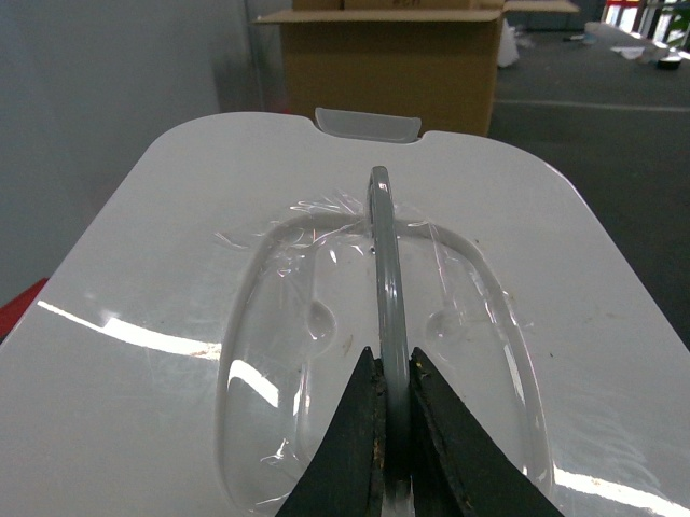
The depth at the spot at (318, 215) is 18.8 cm.
Of the spot at (214, 501) and the spot at (390, 472), nearest the camera position is the spot at (390, 472).
The distance separating the spot at (247, 214) and the spot at (523, 324) is roughly 11.9 cm.
Looking through the camera, the spot at (313, 475) is about 6.4 cm away.
The spot at (247, 214) has a depth from the camera of 18.7 cm.
